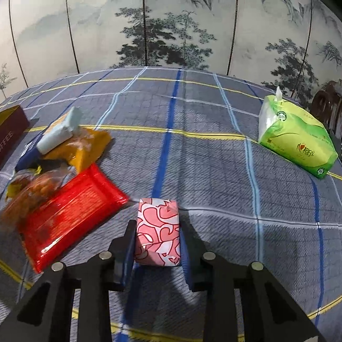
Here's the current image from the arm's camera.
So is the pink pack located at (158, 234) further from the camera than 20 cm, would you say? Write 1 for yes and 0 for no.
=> 0
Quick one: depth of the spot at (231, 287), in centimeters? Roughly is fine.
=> Roughly 5 cm from the viewpoint.
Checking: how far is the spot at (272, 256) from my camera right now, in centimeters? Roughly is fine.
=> Estimated at 11 cm.
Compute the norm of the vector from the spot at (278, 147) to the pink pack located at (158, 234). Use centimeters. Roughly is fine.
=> Approximately 20 cm.
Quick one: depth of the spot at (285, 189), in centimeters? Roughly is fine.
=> It's 16 cm away.
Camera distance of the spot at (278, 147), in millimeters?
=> The camera is 187 mm from the spot at (278, 147).
